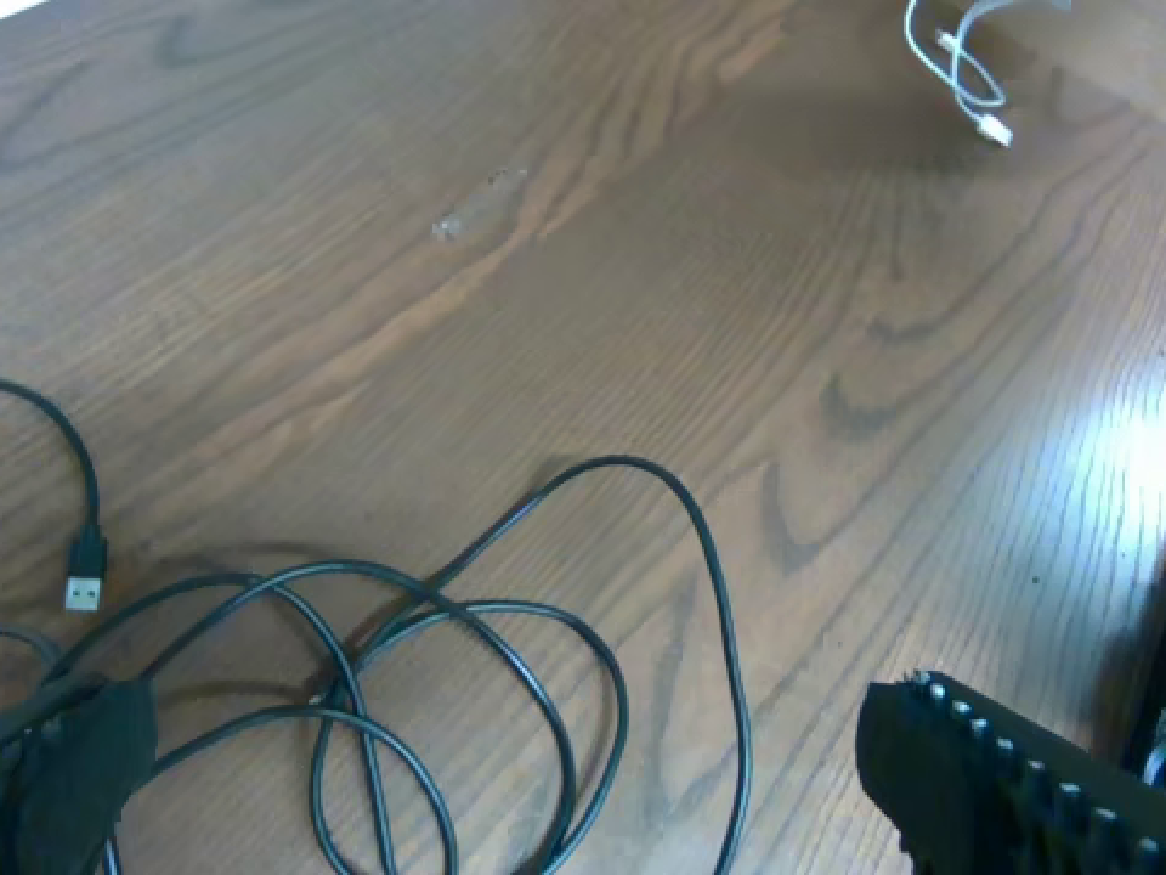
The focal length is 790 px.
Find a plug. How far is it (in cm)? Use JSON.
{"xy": [88, 550], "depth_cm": 32.5}
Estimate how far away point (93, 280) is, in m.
0.40
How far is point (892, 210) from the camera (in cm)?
53.4
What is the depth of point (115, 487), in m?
0.35
